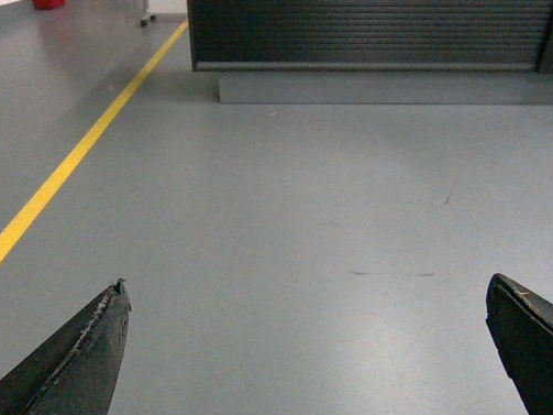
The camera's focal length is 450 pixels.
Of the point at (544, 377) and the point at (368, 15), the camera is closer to the point at (544, 377).
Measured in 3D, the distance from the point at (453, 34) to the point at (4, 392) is 1848mm.
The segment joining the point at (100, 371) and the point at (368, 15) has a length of 1725mm.
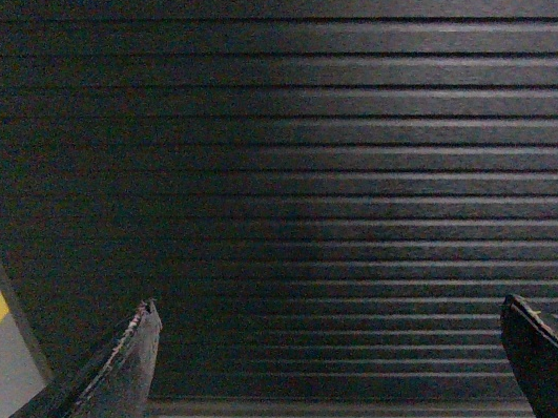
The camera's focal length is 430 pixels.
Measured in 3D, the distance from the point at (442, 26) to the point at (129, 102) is 234mm.
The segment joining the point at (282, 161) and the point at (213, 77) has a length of 82mm.
